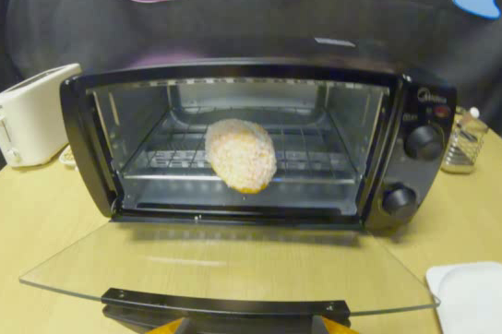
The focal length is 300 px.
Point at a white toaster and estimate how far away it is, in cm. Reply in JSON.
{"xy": [29, 115], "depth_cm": 36.3}
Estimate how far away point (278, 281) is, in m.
0.274
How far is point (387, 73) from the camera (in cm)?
19.6
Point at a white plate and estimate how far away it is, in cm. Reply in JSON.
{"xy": [484, 314], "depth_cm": 22.2}
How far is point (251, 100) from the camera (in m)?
0.442
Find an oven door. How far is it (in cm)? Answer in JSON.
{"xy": [228, 268], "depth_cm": 28.6}
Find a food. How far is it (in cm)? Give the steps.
Location: (241, 155)
Edges: (206, 156), (275, 156)
Apparent size = 275 - 206 = 69 px
True size ≈ 6.0 cm
Depth = focal length × true size / apparent size = 300 × 6.0 / 69 = 26.1 cm
